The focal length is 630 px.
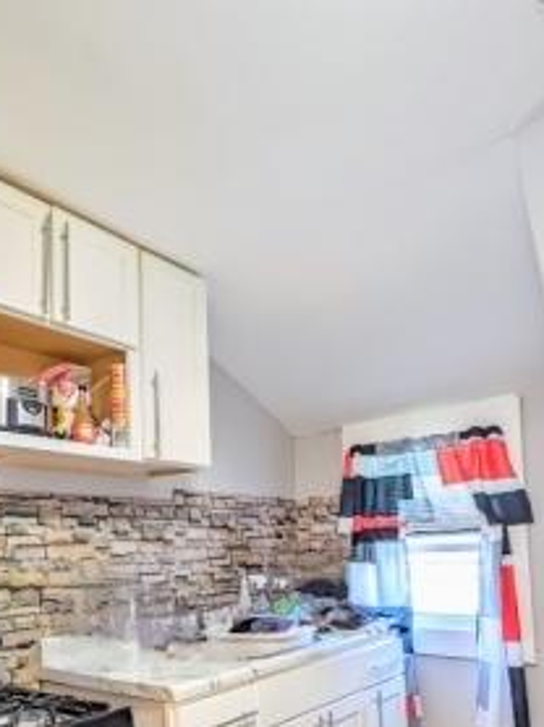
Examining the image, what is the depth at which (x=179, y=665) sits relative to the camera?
186 centimetres

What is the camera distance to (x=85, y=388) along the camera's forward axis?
2103 mm

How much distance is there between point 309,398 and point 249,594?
1.07 meters

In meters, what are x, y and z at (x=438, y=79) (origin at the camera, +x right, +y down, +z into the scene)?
(0.39, -0.67, 1.90)

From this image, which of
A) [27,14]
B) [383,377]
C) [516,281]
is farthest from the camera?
[383,377]

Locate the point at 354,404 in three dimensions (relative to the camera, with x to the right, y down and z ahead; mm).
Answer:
(400, 244, 3362)

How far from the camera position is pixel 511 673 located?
8.99 ft

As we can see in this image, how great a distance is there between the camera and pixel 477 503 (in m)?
3.00

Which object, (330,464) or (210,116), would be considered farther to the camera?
(330,464)

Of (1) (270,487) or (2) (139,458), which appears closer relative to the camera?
(2) (139,458)

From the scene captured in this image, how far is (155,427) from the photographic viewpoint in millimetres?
2197

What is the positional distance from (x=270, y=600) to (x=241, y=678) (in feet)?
3.77

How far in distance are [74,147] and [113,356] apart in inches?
25.2

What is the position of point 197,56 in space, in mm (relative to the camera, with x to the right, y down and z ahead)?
(-199, -704, 1731)

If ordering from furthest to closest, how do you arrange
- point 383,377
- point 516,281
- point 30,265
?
point 383,377, point 516,281, point 30,265

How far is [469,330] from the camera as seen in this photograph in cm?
287

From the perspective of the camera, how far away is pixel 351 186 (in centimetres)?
229

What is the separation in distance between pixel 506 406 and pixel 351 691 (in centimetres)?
146

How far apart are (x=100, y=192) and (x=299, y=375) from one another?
1488 mm

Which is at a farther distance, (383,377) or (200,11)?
(383,377)

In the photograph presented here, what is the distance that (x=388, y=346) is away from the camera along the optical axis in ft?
9.92

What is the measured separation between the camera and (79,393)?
202 centimetres

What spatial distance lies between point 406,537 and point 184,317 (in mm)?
1614
